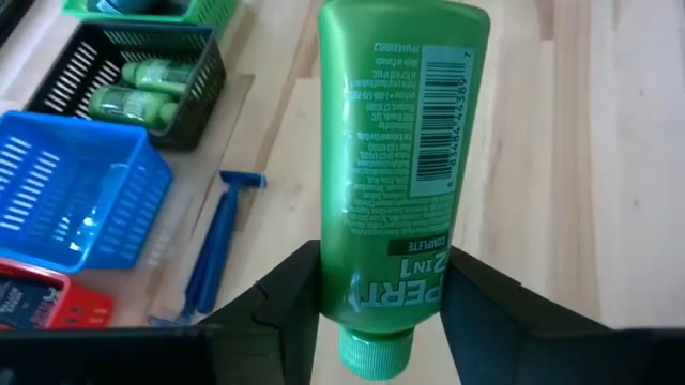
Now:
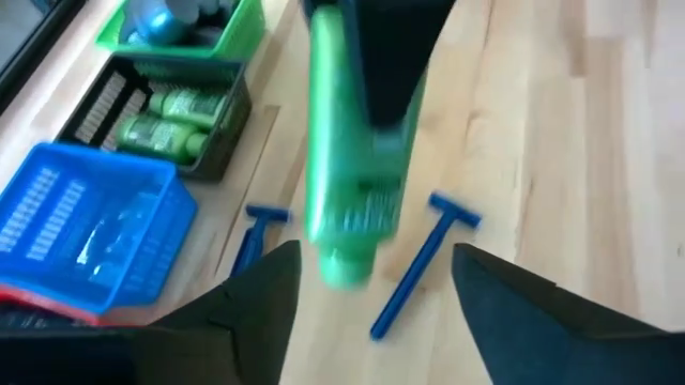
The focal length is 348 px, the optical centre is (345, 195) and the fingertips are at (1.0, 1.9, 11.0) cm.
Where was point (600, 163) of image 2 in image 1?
[566, 125]
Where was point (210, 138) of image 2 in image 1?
[182, 104]
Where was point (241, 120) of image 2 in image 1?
[215, 88]
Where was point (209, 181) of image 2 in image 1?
[183, 149]
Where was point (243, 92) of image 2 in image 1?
[216, 60]
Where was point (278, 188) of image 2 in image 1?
[253, 155]
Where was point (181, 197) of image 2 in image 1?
[155, 163]
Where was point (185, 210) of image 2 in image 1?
[160, 176]
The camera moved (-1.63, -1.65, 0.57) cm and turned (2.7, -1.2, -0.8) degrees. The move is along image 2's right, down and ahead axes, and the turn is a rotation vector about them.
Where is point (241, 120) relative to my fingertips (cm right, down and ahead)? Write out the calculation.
Match in image 1: (215, 88)
Lens distortion: small
With the camera's turn undone = (215, 88) rotated by (-2.7, 1.2, 0.8) degrees = (226, 105)
Disparity in x = 226 − 241 = -15 px
Pixels from centre = 226 − 345 = -119 px
Depth = (focal length × move right − pixels from centre × move ahead) ÷ disparity = (348 × (-1.63) − (-119) × 0.57) ÷ (-15) = (-567.24 − (-67.83)) ÷ (-15) = -499.41 ÷ (-15) = 33.3 cm
Right of the camera = (x − centre x) × depth ÷ focal length = (241 − 345) × 33.3 ÷ 348 = -10.0 cm
Down from the camera = (y − centre y) × depth ÷ focal length = (120 − 195) × 33.3 ÷ 348 = -7.2 cm
From the fingertips = (right, down, depth) − fingertips = (-10.0, -7.2, 33.3) − (1.0, 1.9, 11.0) = (-11.0, -9.1, 22.3) cm
Between the fingers? no
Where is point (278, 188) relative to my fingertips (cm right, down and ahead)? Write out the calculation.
Match in image 1: (253, 155)
Lens distortion: small
With the camera's turn undone = (253, 155) rotated by (-2.7, 1.2, 0.8) degrees = (262, 170)
Disparity in y = 170 − 188 = -18 px
Pixels from centre = 170 − 195 = -25 px
Depth = (focal length × move down − pixels from centre × move ahead) ÷ disparity = (348 × (-1.65) − (-25) × 0.57) ÷ (-18) = (-574.2 − (-14.25)) ÷ (-18) = -559.95 ÷ (-18) = 31.1 cm
Right of the camera = (x − centre x) × depth ÷ focal length = (278 − 345) × 31.1 ÷ 348 = -6.0 cm
Down from the camera = (y − centre y) × depth ÷ focal length = (188 − 195) × 31.1 ÷ 348 = -0.6 cm
From the fingertips = (right, down, depth) − fingertips = (-6.0, -0.6, 31.1) − (1.0, 1.9, 11.0) = (-7.0, -2.5, 20.1) cm
Between the fingers? no
